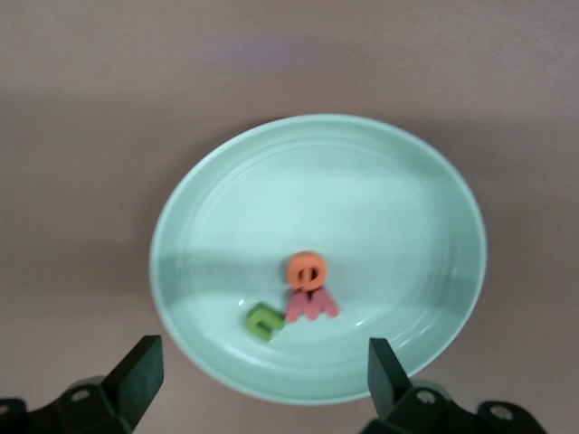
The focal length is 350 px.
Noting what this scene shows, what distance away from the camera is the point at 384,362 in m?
0.126

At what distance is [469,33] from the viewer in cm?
18.6

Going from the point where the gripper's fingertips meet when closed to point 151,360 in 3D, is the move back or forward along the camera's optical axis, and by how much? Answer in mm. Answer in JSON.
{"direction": "back", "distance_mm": 26}

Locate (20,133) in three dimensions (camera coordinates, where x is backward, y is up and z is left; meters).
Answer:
(-0.199, 0.049, 0.156)

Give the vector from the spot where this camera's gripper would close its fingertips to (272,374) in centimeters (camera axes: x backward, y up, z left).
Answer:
(-8.8, -5.3, 0.3)

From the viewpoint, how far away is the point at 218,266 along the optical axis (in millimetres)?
227

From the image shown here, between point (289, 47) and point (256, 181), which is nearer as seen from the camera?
point (289, 47)

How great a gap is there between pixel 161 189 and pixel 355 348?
175mm

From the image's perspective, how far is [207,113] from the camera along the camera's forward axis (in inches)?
7.80

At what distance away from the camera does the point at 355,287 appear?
0.786 feet

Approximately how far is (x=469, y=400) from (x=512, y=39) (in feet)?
0.887

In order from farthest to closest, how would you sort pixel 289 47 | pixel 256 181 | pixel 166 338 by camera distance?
pixel 166 338 > pixel 256 181 > pixel 289 47

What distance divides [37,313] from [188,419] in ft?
0.477

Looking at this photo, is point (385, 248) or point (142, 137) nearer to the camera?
point (142, 137)

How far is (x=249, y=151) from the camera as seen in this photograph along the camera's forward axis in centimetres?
19.2

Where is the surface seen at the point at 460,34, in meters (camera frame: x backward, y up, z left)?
(-0.186, 0.099, -0.091)

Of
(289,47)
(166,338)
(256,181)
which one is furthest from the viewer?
(166,338)

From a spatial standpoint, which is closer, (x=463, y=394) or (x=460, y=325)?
(x=460, y=325)

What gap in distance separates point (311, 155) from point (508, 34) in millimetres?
124

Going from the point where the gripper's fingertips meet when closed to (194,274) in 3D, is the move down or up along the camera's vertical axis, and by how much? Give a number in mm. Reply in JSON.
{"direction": "up", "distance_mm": 24}

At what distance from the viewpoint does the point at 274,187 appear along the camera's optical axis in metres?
0.209

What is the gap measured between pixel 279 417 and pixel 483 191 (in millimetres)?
238

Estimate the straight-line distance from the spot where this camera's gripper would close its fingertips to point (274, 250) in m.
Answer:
0.074

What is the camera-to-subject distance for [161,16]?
0.588 feet

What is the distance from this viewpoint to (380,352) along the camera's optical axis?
133 millimetres

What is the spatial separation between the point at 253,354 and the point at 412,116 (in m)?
0.191

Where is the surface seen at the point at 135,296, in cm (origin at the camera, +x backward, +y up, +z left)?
(-24.3, -5.4, 10.9)
